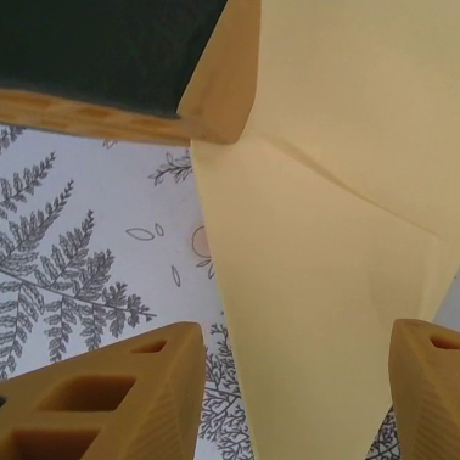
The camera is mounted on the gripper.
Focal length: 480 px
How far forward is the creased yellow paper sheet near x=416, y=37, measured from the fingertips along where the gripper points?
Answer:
Around 0.10 m.
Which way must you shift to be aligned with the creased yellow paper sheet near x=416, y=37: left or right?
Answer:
Right.
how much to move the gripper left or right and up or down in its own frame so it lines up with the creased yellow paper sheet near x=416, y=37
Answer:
0.04 m to the right / 0.04 m up.
